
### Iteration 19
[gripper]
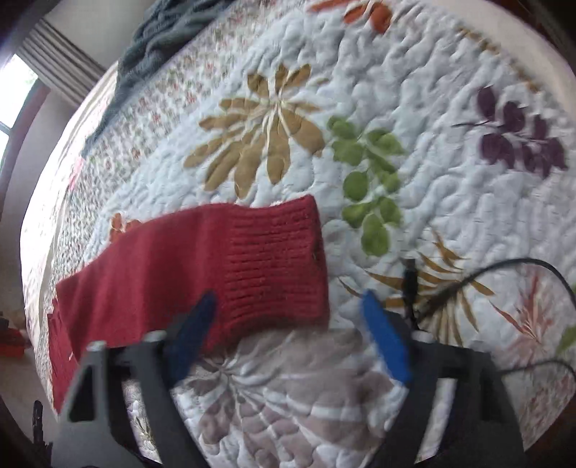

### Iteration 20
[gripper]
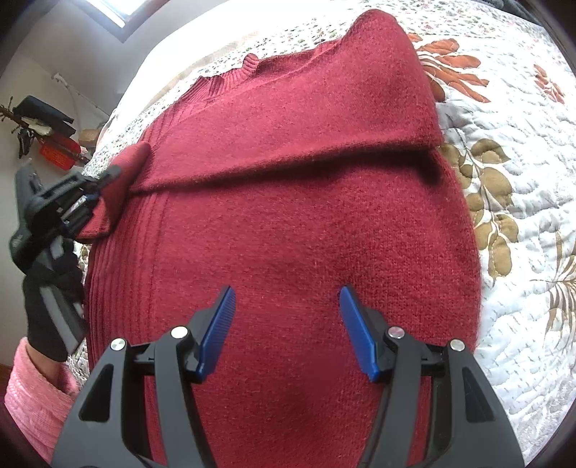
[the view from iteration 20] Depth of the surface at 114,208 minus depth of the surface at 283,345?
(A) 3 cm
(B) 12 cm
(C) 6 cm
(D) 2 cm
(B)
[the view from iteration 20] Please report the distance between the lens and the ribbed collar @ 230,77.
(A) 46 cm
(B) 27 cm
(B)
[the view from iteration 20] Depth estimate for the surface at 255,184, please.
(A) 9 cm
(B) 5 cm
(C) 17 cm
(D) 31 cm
(C)
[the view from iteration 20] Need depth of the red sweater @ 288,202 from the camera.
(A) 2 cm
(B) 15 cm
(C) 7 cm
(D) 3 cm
(B)
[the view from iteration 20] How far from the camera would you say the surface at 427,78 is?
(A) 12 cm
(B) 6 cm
(A)
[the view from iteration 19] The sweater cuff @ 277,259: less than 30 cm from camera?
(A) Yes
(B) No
(A)
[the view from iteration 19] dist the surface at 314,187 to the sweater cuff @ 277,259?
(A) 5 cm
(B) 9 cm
(A)
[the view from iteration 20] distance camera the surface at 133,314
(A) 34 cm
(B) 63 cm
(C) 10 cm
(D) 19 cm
(D)
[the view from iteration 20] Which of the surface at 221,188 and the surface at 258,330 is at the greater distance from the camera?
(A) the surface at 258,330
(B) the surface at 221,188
(B)
